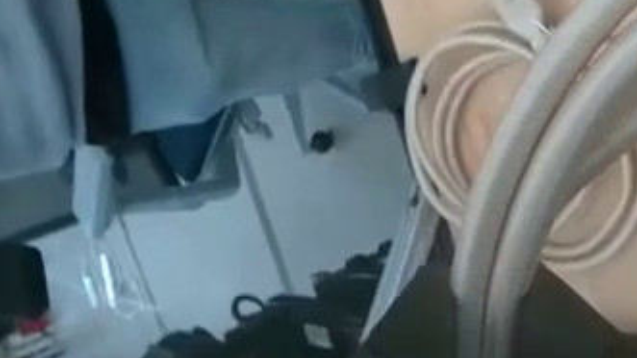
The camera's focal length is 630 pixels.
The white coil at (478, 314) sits 3.7in from the camera.
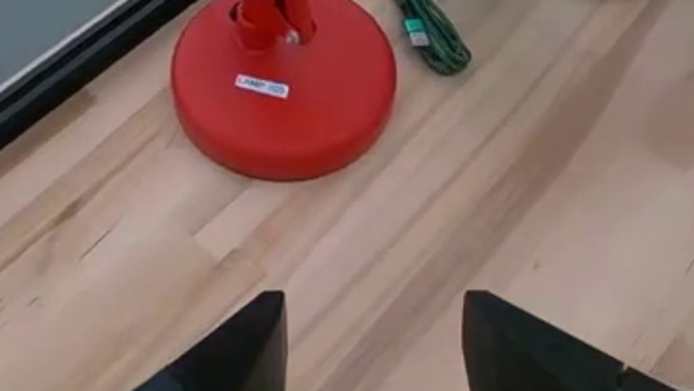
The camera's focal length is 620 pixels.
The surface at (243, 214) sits 14.8in from the camera.
